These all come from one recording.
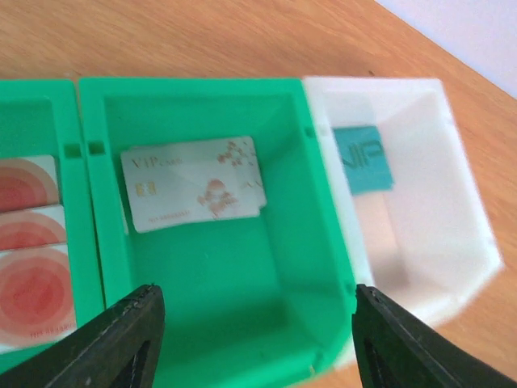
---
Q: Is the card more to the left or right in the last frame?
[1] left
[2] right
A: 1
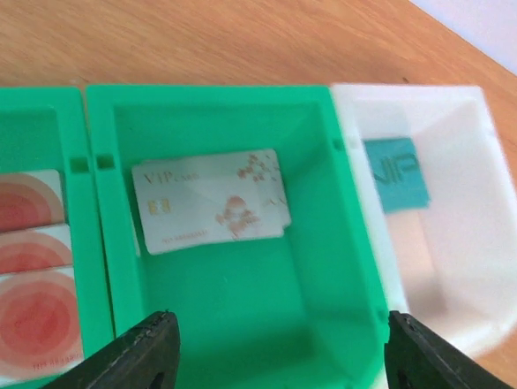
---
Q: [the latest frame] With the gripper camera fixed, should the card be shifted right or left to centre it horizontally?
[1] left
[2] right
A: 2
